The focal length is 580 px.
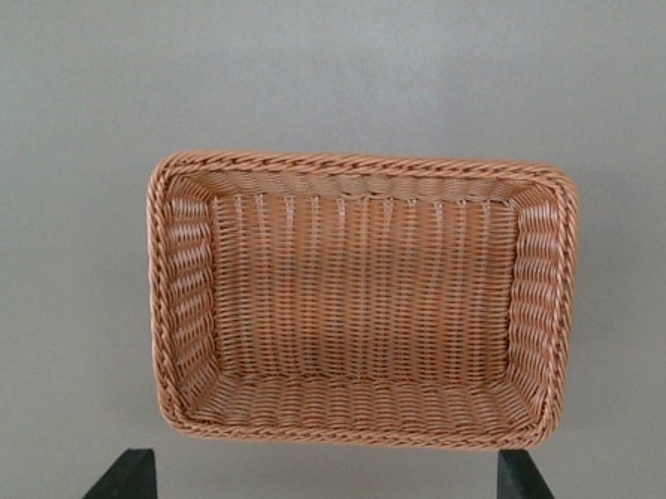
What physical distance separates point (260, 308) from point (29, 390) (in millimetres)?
246

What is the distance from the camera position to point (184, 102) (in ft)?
1.697

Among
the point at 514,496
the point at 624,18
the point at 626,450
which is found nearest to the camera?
the point at 514,496

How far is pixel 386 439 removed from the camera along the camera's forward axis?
0.494 metres

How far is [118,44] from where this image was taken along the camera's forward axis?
0.512m

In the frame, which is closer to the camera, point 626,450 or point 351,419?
point 351,419

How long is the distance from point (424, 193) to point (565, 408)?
251 mm

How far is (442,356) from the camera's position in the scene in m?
0.538

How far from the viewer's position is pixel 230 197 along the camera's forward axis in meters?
0.523

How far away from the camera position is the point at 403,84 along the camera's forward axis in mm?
501

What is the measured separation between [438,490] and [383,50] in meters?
0.421

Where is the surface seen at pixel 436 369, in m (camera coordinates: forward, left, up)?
(0.541, -0.098, -0.113)

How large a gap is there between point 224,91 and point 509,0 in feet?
0.848

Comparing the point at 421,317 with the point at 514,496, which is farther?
the point at 421,317

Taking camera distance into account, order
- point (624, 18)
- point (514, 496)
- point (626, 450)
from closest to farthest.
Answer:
point (514, 496)
point (624, 18)
point (626, 450)

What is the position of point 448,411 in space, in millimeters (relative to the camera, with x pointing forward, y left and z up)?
(516, -104, -146)

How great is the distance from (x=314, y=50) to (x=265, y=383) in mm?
305

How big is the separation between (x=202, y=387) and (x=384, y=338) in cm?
17.1

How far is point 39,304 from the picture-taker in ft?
1.840

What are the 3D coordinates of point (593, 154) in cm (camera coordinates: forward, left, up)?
(49.9, -23.1, 8.4)

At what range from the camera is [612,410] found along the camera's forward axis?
1.772ft

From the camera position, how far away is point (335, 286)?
531 mm

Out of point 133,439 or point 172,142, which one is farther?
point 133,439
